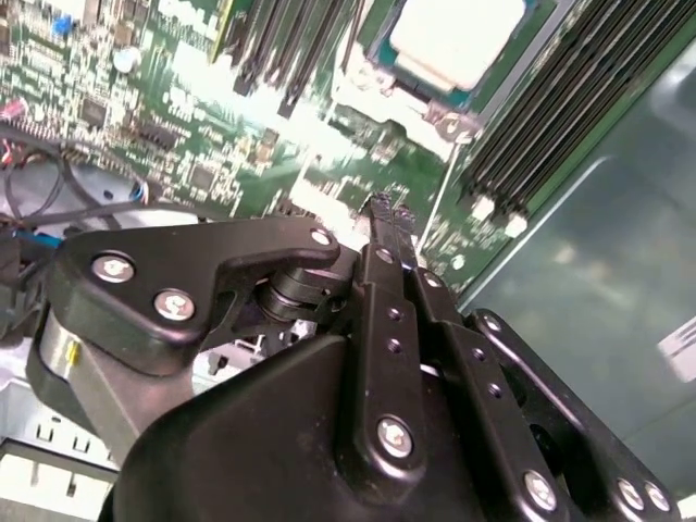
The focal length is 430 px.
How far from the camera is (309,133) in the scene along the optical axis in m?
0.210

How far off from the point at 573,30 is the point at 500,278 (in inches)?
4.80

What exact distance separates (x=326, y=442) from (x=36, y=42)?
8.84 inches

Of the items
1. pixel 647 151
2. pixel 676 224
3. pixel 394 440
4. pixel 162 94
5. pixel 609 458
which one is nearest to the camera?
pixel 394 440

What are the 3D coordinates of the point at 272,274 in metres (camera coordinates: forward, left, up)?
(0.108, 0.018, -0.004)

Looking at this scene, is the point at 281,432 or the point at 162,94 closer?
the point at 281,432

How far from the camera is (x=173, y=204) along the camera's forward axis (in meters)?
0.229

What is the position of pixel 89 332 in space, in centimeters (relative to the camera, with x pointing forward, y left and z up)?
(6.8, 4.1, -1.2)

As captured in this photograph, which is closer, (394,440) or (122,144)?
(394,440)

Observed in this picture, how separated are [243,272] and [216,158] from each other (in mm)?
144

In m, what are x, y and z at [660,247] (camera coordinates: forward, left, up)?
(0.155, -0.114, 0.004)

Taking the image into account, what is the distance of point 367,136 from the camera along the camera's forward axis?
20.9cm

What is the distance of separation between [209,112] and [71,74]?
0.065 metres

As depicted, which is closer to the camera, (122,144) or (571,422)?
(571,422)

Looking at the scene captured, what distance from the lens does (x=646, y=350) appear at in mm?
143

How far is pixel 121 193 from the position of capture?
24.9 centimetres

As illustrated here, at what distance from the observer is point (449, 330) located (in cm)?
9.8

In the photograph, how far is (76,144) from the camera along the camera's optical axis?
219 mm

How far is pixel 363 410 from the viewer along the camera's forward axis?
0.211 feet

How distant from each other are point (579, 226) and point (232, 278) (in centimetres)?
17.0

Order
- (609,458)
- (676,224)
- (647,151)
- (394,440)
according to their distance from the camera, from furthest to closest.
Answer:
1. (647,151)
2. (676,224)
3. (609,458)
4. (394,440)

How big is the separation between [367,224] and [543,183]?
0.113 meters

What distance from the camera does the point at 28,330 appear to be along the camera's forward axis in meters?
0.210
